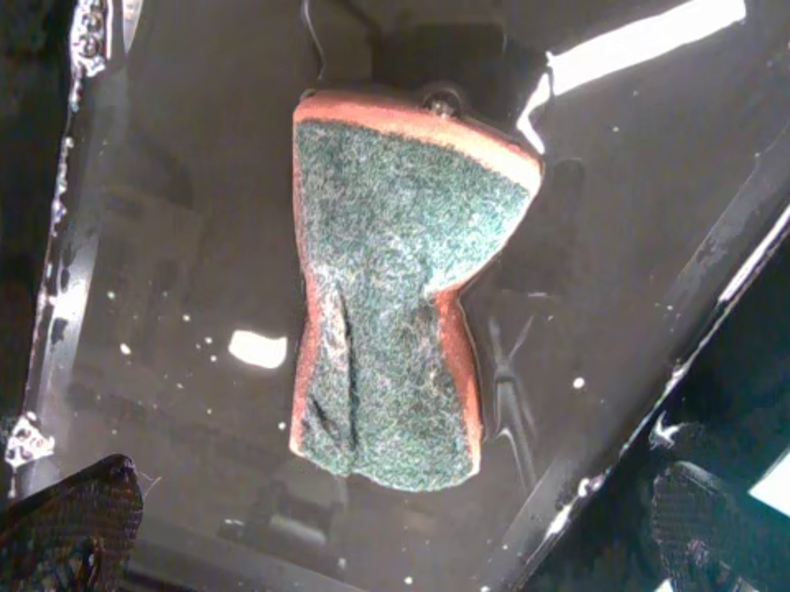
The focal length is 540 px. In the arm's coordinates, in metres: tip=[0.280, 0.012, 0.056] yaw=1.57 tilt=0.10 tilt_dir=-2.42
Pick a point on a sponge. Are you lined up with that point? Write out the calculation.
Sponge: at (417, 186)
Where the gripper would land: (406, 381)
Gap right in the picture ~ 0.002 m
Gap up in the picture ~ 0.047 m
Picture right, in the arm's axes = (cos(yaw), sin(yaw)) = (cos(1.57), sin(1.57)) = (0.001, 1.000)
Picture up, in the arm's axes = (-sin(yaw), cos(yaw)) = (-1.000, 0.001)
Move = gap right * picture right + gap up * picture up = 0.002 * (0.001, 1.000) + 0.047 * (-1.000, 0.001) = (-0.047, 0.002) m
Target = tip + move = (0.280, 0.012) + (-0.047, 0.002) = (0.233, 0.014) m
Distance to move = sqrt((-0.047)**2 + 0.002**2) = 0.047 m
Lined up (within 0.02 m)? 0.047 >= 0.02, so no
